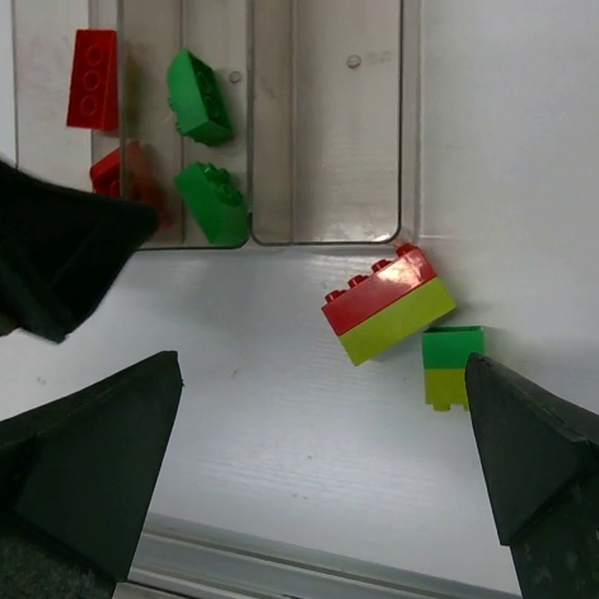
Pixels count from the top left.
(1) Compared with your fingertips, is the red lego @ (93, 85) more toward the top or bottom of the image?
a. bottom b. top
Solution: b
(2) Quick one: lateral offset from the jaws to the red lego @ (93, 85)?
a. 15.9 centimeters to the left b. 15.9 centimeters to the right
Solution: a
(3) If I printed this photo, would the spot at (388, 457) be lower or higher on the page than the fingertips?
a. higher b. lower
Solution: b
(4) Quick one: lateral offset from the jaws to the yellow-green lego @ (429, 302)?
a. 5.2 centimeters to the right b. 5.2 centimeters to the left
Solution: a
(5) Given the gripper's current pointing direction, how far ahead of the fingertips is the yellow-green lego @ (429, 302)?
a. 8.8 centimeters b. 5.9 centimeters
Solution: a
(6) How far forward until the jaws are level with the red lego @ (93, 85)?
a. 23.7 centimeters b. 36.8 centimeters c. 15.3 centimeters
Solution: a
